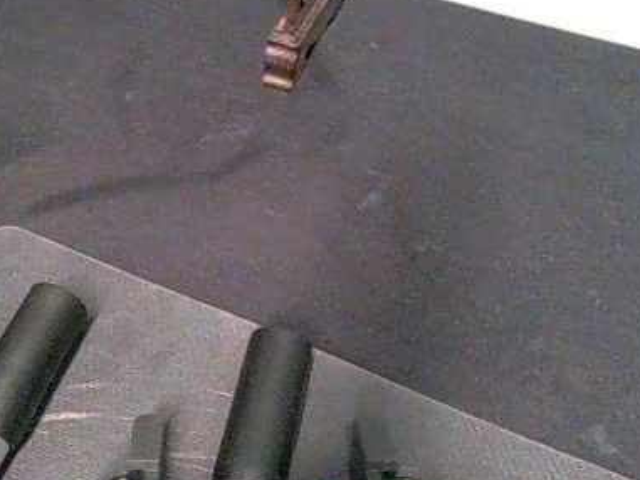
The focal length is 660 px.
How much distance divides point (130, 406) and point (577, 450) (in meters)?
0.127

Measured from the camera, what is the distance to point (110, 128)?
258mm

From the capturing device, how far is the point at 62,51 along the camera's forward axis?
28.6cm

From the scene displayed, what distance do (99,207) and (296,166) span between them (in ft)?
0.247

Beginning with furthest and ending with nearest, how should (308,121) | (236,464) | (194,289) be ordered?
(308,121), (194,289), (236,464)

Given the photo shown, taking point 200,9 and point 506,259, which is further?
point 200,9

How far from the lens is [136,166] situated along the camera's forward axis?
0.246 metres

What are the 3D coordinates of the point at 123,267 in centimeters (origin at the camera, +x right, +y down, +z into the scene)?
(-6.6, 0.9, 21.7)

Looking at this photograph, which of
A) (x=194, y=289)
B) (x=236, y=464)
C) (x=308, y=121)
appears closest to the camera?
(x=236, y=464)

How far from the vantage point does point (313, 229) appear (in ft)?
0.774

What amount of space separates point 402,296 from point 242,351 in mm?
57

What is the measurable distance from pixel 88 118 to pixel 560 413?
0.200 m

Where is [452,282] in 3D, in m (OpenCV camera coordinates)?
(0.043, 0.014, 0.228)

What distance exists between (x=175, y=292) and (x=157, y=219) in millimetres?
33

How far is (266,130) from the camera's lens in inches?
10.45

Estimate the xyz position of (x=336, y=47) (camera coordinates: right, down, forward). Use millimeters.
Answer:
(7, -88, 304)

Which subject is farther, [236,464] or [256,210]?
[256,210]

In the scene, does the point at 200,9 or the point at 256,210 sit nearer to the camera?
the point at 256,210

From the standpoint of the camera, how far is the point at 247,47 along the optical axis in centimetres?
29.8

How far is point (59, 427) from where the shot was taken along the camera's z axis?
0.179 meters

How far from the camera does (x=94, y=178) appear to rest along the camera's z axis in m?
0.240

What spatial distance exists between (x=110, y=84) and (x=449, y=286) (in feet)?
0.532

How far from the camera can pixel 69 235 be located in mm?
223
